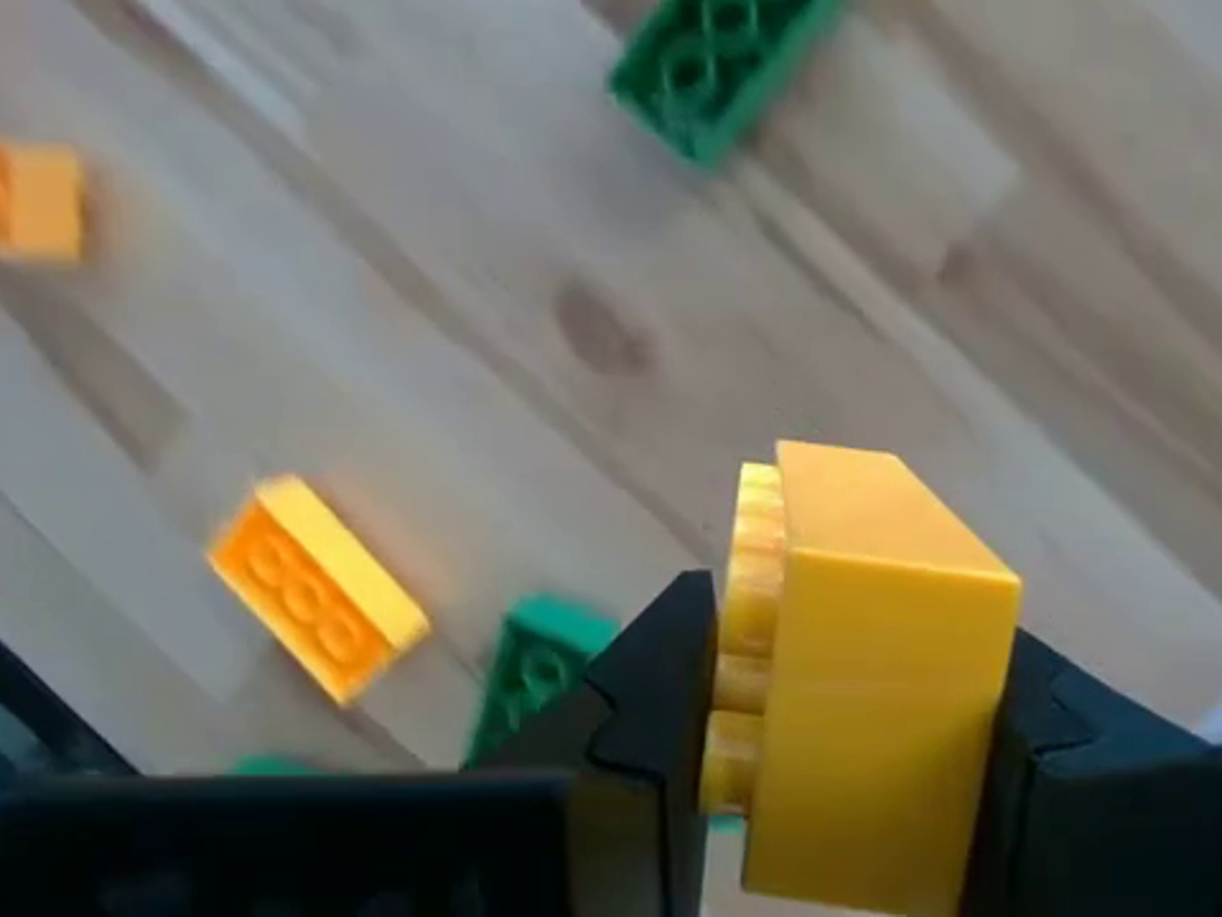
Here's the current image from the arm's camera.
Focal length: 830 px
### The yellow block at pixel 869,589 is the target. Which way does the yellow-orange block at pixel 291,561 have to move in the image to reach it, right or left?
[A] left
[B] right
B

### For a robot that picked up the green block at pixel 716,49, which way would it carry it to reach the yellow-orange block at pixel 291,561, left or right in the frame?
[A] right
[B] left
B

### Is the yellow-orange block at pixel 291,561 too big across to fit between gripper fingers set to 0.02m?
[A] No
[B] Yes
B

### i need to know: does the green block at pixel 716,49 go farther from the camera or closer to the camera when it's moved to the yellow block at pixel 869,589?
[A] closer
[B] farther
A

### Would you say the yellow-orange block at pixel 291,561 is farther from the viewer than the yellow block at pixel 869,589, or closer to the viewer?
[A] closer
[B] farther
B

